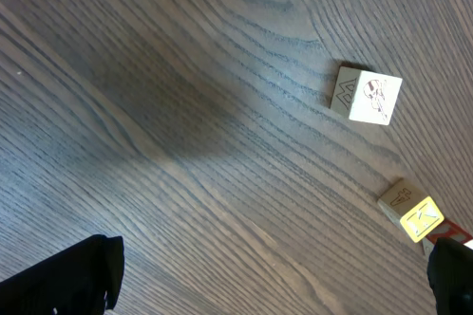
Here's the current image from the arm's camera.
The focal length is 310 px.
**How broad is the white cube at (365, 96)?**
3.7 centimetres

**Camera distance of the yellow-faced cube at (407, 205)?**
22.8 centimetres

